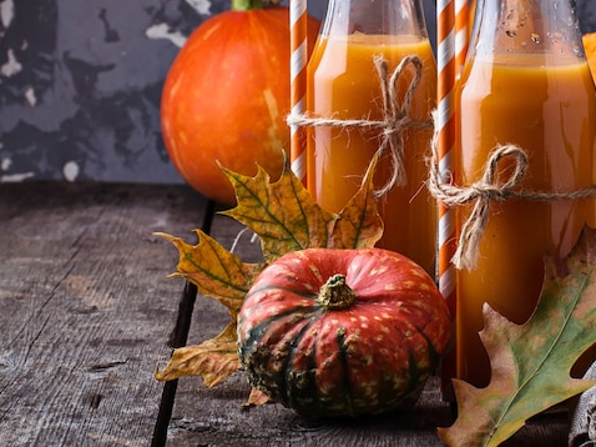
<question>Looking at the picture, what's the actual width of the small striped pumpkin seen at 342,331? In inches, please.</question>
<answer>2.8</answer>
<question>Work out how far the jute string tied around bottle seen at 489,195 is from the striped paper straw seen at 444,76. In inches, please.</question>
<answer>2.0</answer>
